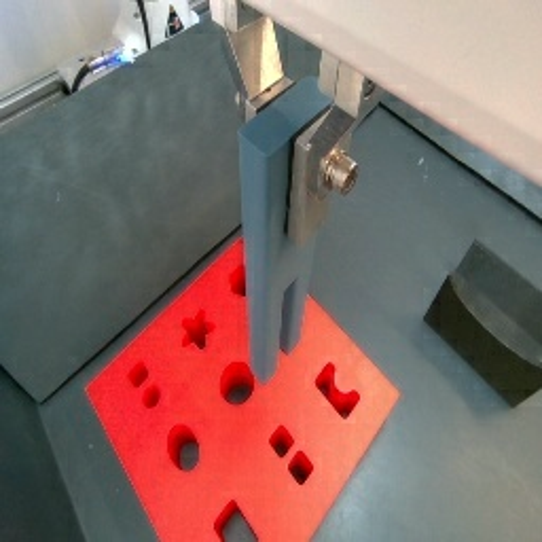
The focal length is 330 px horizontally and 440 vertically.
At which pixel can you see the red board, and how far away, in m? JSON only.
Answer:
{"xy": [212, 286], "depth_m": 0.393}

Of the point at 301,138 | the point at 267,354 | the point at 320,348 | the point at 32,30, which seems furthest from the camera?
the point at 32,30

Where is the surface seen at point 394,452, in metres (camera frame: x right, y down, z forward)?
(0.141, 0.145, 0.357)

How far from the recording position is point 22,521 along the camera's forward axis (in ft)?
0.900

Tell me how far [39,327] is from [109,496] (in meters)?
0.160

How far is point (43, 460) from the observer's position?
34.1cm

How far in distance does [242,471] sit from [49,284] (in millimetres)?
261

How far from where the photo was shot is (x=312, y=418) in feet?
1.065

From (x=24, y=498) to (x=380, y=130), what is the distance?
0.617 metres

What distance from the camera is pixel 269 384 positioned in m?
0.341

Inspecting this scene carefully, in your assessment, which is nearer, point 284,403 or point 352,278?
point 284,403

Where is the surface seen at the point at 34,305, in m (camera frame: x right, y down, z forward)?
(-0.253, 0.027, 0.362)

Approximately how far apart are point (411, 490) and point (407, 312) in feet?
0.531

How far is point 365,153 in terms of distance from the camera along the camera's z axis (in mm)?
563

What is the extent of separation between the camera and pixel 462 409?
37.5 cm

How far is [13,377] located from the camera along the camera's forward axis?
366mm

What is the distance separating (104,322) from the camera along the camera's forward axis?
1.337 feet

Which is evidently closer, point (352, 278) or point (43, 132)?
point (43, 132)
